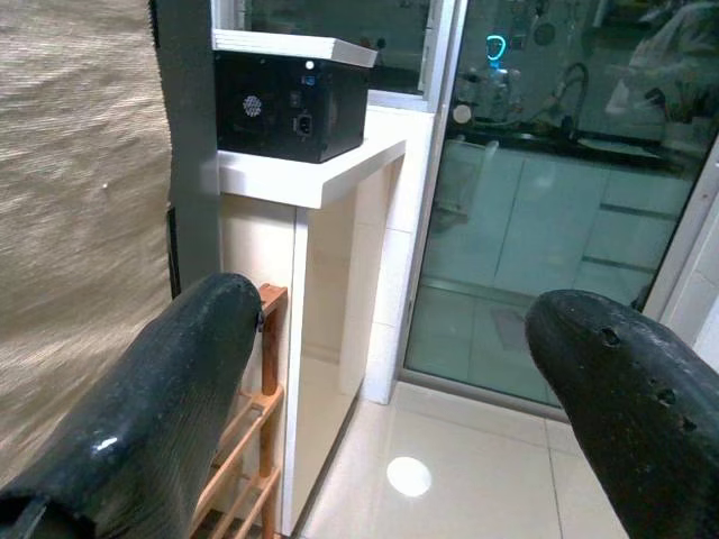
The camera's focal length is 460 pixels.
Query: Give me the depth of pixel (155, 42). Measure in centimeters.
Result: The depth is 33 centimeters.
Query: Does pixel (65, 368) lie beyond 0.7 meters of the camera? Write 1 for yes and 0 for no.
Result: 0
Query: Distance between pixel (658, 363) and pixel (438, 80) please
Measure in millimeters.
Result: Close to 1061 millimeters.
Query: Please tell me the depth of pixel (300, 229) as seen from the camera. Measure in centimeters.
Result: Maybe 60 centimeters.
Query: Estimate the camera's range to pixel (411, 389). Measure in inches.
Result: About 52 inches.
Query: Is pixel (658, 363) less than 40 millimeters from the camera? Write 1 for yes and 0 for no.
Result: 0
